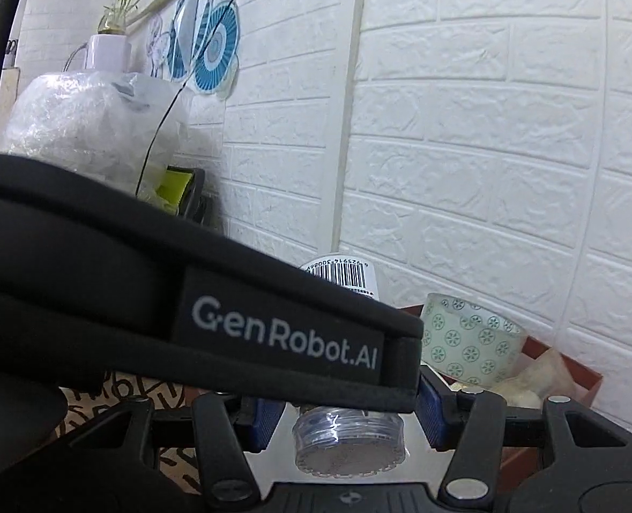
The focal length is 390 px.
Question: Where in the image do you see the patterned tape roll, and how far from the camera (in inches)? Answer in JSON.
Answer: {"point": [468, 343], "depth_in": 10}

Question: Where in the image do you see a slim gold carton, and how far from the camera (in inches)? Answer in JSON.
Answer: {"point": null, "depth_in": null}

